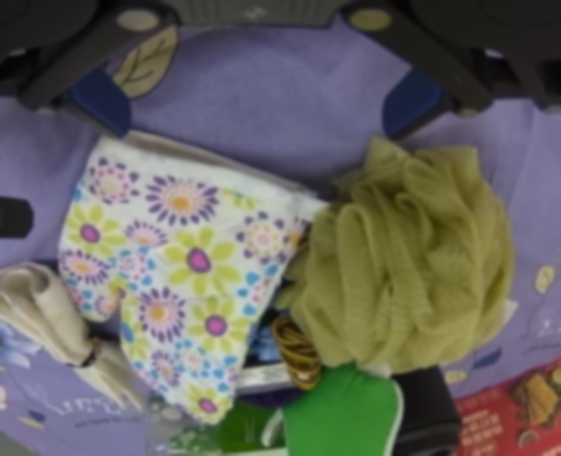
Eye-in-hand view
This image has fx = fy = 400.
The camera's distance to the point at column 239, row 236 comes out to 20 centimeters.
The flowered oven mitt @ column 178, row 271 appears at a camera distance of 21 centimeters.
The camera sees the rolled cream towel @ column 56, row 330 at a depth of 23 centimeters.
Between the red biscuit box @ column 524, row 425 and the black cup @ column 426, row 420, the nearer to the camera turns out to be the black cup.
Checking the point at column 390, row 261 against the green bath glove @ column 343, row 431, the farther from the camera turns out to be the green bath glove @ column 343, row 431.
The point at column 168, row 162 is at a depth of 17 centimeters.
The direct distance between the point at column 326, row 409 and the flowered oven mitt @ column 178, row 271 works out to 16 centimeters.
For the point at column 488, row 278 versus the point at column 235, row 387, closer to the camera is the point at column 488, row 278.
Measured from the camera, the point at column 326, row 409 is 28 centimeters away.
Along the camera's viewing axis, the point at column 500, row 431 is 45 centimeters out.
